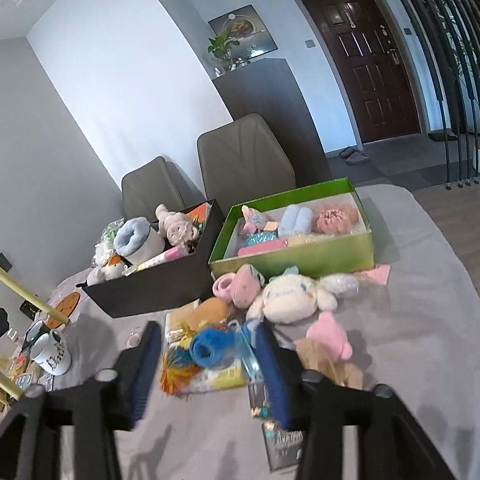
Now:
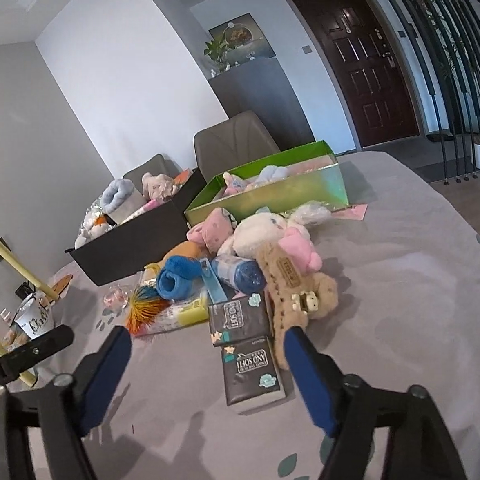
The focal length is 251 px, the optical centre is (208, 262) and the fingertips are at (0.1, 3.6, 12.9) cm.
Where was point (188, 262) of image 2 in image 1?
[222, 334]
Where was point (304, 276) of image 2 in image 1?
[337, 368]
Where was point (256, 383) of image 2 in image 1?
[294, 456]
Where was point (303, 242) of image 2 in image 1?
[336, 332]
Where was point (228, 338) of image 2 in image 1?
[266, 413]
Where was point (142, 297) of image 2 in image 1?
[178, 365]
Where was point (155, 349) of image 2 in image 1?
[193, 408]
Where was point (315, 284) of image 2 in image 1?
[346, 376]
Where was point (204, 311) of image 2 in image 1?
[240, 380]
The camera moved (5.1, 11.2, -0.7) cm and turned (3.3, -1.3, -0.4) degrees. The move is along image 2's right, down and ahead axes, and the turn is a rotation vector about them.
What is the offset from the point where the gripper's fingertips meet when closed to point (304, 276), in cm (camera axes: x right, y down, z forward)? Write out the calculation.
In image 1: (337, 368)
Lens distortion: too large to triangulate
Estimated depth: about 22.3 cm
Right of the camera: about 9.0 cm
Down from the camera: about 1.3 cm
From the fingertips = (right, down, depth) - fingertips = (9.0, 1.3, 22.3) - (0.1, 3.6, 12.9) = (8.9, -2.3, 9.4) cm
Between the fingers? no
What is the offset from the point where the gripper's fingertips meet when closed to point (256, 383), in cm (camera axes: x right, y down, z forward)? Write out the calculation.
In image 1: (294, 456)
Lens distortion: too large to triangulate
Estimated depth: about 18.2 cm
Right of the camera: about 3.8 cm
Down from the camera: about 9.7 cm
From the fingertips = (right, down, depth) - fingertips = (3.8, 9.7, 18.2) - (0.1, 3.6, 12.9) = (3.7, 6.1, 5.3) cm
Between the fingers? no
